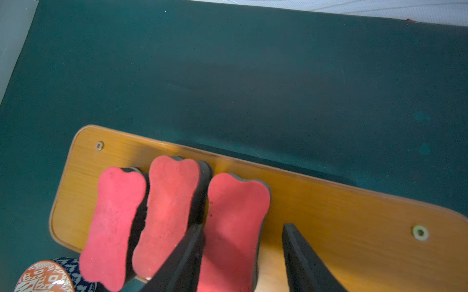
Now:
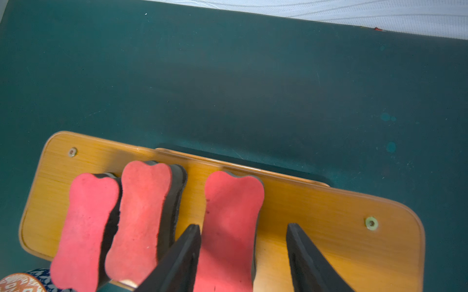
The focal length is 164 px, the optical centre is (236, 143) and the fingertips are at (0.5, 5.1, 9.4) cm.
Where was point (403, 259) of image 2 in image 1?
[459, 275]
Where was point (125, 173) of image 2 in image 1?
[153, 168]
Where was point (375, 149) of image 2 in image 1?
[407, 150]
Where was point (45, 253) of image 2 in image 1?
[74, 245]
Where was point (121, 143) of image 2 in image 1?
[146, 138]
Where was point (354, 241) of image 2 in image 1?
[398, 252]
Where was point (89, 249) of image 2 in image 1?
[116, 243]
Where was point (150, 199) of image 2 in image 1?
[178, 195]
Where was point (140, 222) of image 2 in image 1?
[167, 218]
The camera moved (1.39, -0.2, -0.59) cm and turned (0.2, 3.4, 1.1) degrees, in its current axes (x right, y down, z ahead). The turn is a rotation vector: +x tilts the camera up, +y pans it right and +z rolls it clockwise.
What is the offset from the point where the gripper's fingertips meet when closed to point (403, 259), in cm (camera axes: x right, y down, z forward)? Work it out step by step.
Match in image 1: (459, 275)
Lens distortion: small
With the camera's turn undone = (459, 275) rotated by (-0.2, -3.4, -1.1) degrees = (436, 262)
Parallax in x = 436 - 403 = 33 px
Pixels from centre = 436 - 236 = 200 px
Depth = (focal length * move right - pixels from centre * move ahead) / parallax = (164 * 1.39 - 200 * (-0.59)) / 33 = (227.96 - (-118)) / 33 = 345.96 / 33 = 10.5 cm
Right of the camera ~ 10.7 cm
Down from the camera ~ 7.0 cm
From the fingertips = (right, down, depth) - fingertips = (10.7, 7.0, 10.5) - (0.5, 5.1, 9.4) = (10.2, 1.9, 1.1) cm
Between the fingers? no
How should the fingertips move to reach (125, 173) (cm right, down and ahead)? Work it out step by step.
Match in image 1: (153, 168)
Lens distortion: small
With the camera's turn undone = (153, 168) rotated by (-0.2, -3.4, -1.1) degrees = (141, 171)
Parallax in x = 141 - 125 = 16 px
Pixels from centre = 141 - 236 = -95 px
Depth = (focal length * move right - pixels from centre * move ahead) / parallax = (164 * 1.39 - (-95) * (-0.59)) / 16 = (227.96 - 56.05) / 16 = 171.91 / 16 = 10.7 cm
Right of the camera = (x - centre x) * depth / focal length = (125 - 236) * 10.7 / 164 = -7.2 cm
Down from the camera = (y - centre y) * depth / focal length = (173 - 143) * 10.7 / 164 = 2.0 cm
From the fingertips = (right, down, depth) - fingertips = (-7.2, 2.0, 10.7) - (0.5, 5.1, 9.4) = (-7.7, -3.1, 1.3) cm
Between the fingers? no
